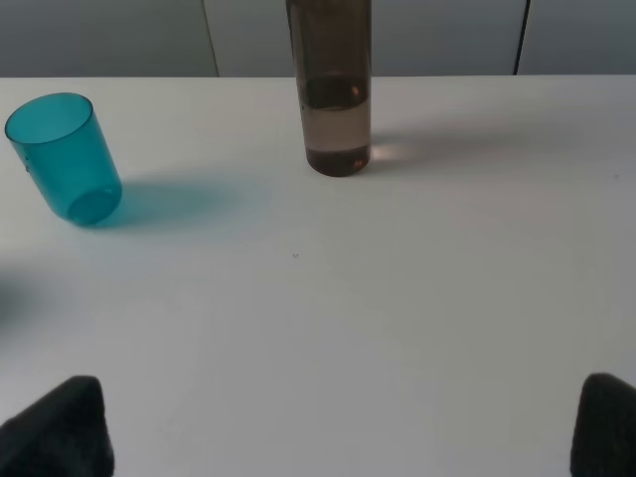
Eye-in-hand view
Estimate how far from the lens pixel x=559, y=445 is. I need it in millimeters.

The depth is 378 millimeters.

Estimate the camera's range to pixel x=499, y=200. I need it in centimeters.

Somewhere near 53.2 centimeters.

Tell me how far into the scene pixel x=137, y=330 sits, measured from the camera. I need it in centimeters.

About 45.6 centimeters.

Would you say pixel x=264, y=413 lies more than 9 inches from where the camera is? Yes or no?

Yes.

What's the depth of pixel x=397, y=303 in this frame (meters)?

I'd estimate 0.461 meters.

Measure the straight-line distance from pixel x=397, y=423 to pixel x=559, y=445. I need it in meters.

About 0.100 meters apart.

